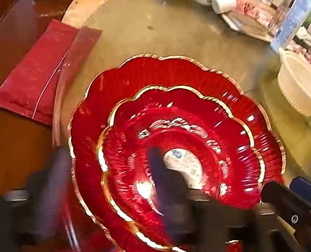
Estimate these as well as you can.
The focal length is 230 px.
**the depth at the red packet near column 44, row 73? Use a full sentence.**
The camera sees the red packet near column 44, row 73 at a depth of 24.6 centimeters.

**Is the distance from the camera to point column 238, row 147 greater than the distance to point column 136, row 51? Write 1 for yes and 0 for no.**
0

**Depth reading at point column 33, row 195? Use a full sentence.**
In camera coordinates, point column 33, row 195 has a depth of 7.7 centimeters.

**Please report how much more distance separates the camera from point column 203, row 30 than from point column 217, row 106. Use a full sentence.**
The range offset of point column 203, row 30 beyond point column 217, row 106 is 20.1 centimeters.

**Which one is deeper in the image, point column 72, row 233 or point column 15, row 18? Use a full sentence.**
Of point column 15, row 18 and point column 72, row 233, the more distant from the viewpoint is point column 15, row 18.

